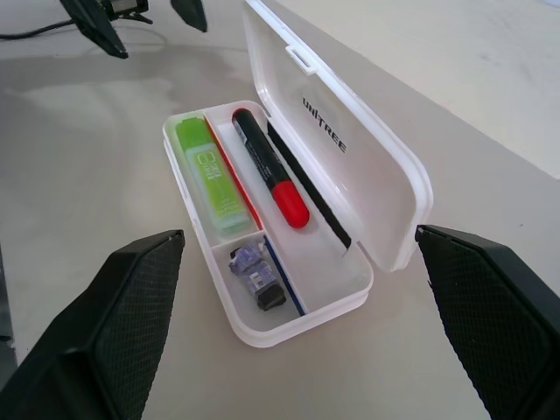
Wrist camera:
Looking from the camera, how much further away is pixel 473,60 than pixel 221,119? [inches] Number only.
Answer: 5.3
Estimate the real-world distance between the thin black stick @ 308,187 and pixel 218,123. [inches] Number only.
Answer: 4.2
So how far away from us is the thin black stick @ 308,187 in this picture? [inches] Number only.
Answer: 9.3
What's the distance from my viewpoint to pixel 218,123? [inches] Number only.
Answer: 11.5
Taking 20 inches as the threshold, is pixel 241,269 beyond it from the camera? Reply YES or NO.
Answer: NO
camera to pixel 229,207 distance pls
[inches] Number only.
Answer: 8.5
